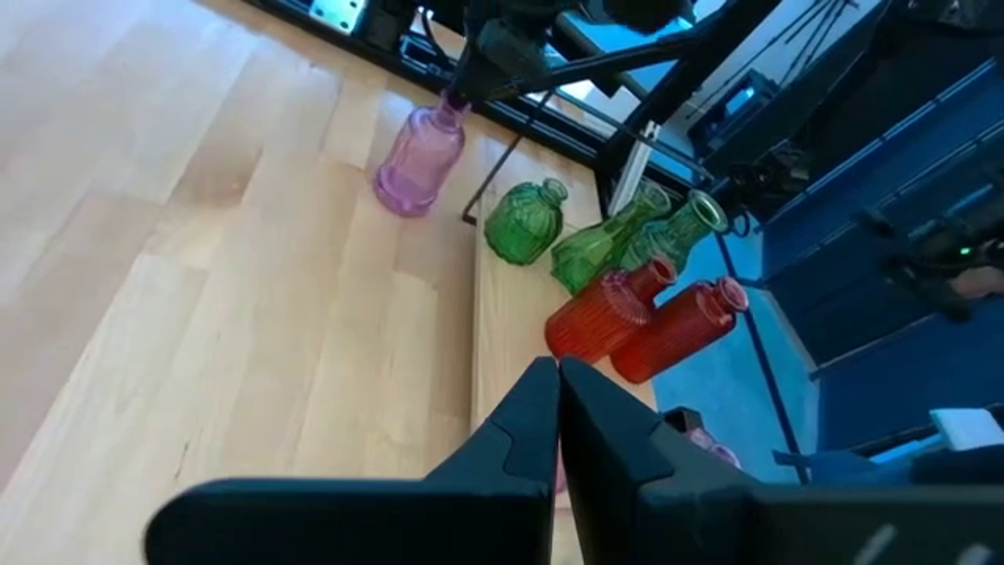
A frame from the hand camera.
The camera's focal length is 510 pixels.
(1) With x growing to the right, is centre_x minus the red vase at [695, 319]'s x greater than zero?
Solution: No
(2) If the pink vase at [413, 171] is going to bump into the red vase at [695, 319] by moving sideways, it has to move which way in the picture, left or right?
Solution: Right
(3) If the items were numbered upward starting from the bottom of the picture, which of the pink vase at [413, 171] or the red vase at [695, 319] gets the smaller number?
Solution: The red vase
